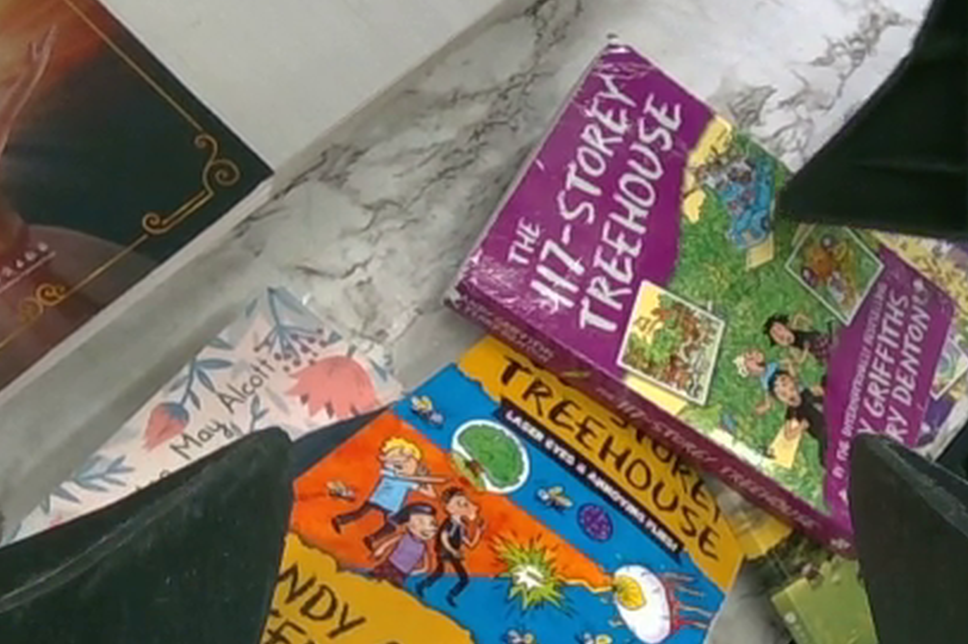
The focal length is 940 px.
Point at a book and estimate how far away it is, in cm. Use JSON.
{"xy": [759, 337], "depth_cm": 37.6}
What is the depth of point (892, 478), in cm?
12.6
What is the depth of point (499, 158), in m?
0.419
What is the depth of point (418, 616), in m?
0.261
